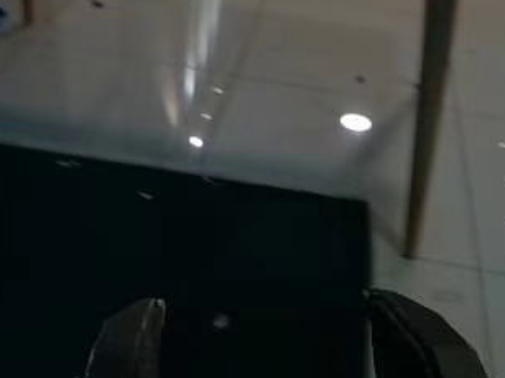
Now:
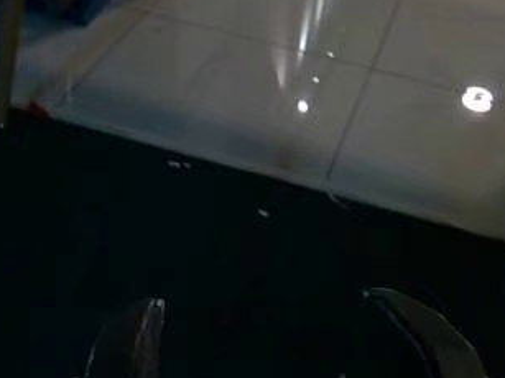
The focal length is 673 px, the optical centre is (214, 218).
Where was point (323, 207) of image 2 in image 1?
[199, 188]
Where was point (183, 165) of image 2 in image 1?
[72, 164]
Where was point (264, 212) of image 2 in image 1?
[147, 196]
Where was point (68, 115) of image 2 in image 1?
out of view
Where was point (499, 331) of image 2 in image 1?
[353, 268]
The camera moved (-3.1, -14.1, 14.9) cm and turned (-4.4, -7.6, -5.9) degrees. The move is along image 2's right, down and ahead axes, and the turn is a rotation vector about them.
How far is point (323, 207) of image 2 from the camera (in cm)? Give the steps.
Match in image 1: (199, 188)
Lens distortion: small
Corrected for the turn = (199, 188) rotated by (4.4, 7.6, 5.9) degrees = (295, 139)
Shift in y = 139 − 207 = -68 px
Pixels from centre = 139 − 218 = -79 px
Depth = (focal length × move down − pixels from centre × move ahead) ÷ shift = (673 × (-14.1) − (-79) × 14.9) ÷ (-68) = (-9489.3 − (-1177.1)) ÷ (-68) = -8312.2 ÷ (-68) = 122.2 cm
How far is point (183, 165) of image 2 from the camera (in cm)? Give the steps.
Match in image 1: (72, 164)
Lens distortion: small
Corrected for the turn = (72, 164) rotated by (4.4, 7.6, 5.9) degrees = (171, 103)
Shift in y = 103 − 165 = -62 px
Pixels from centre = 103 − 218 = -115 px
Depth = (focal length × move down − pixels from centre × move ahead) ÷ shift = (673 × (-14.1) − (-115) × 14.9) ÷ (-62) = (-9489.3 − (-1713.5)) ÷ (-62) = -7775.8 ÷ (-62) = 125.4 cm
